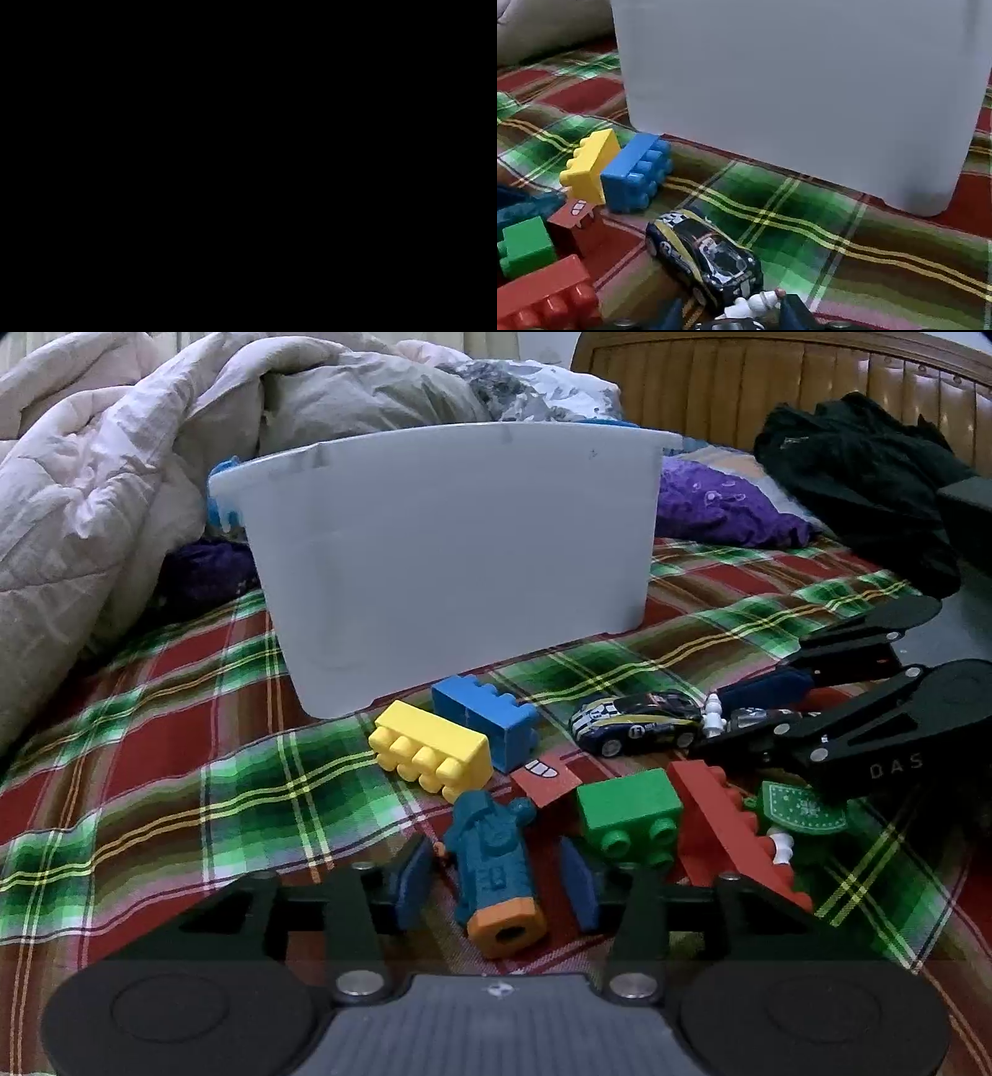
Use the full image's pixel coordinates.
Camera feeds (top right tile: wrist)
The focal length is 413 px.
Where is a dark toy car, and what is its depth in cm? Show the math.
Pixel: (703, 256)
Edges: (681, 283), (726, 235)
Apparent span = sqrt((726 - 681)^2 + (283 - 235)^2) = 66 px
True span ≈ 2.8 cm
Depth = focal length * true span / apparent span = 413 * 2.8 / 66 = 17.5 cm
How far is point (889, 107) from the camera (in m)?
0.19
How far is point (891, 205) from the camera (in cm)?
22.5
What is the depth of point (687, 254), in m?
0.17
